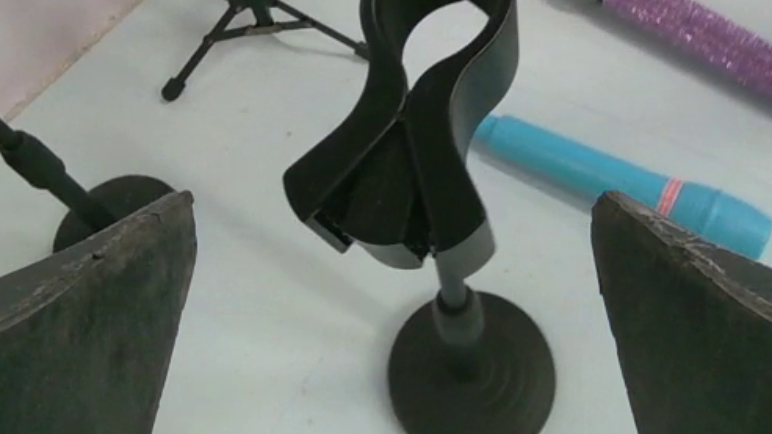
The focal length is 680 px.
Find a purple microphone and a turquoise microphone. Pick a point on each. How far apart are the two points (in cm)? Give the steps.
Purple microphone: at (728, 50), depth ≈ 52.6 cm
Turquoise microphone: at (553, 157), depth ≈ 49.7 cm
Difference in the image plane ≈ 16.6 cm
Depth difference = 52.6 − 49.7 = 2.9 cm
Distance = √(difference in the image plane² + depth difference²) = √(16.6² + 2.9²) = 16.9 cm
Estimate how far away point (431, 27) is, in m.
0.621
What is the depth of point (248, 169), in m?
0.564
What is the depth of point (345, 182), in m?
0.174
